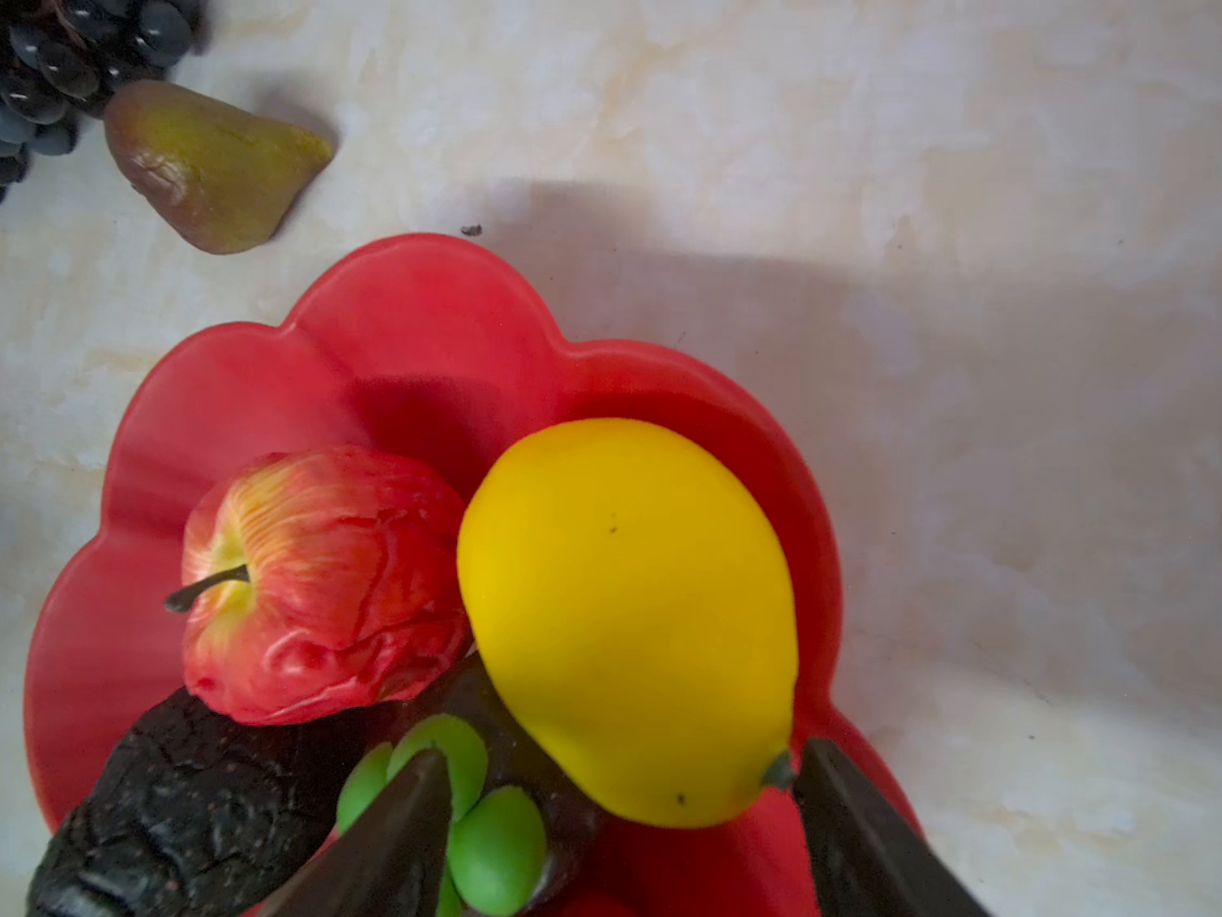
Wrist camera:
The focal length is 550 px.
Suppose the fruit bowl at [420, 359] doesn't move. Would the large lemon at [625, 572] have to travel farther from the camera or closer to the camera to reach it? Farther
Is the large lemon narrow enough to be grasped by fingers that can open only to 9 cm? Yep
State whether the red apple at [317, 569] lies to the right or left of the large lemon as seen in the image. Left
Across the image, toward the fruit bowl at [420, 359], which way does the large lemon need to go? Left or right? Left
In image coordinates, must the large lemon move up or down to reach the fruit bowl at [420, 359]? Up
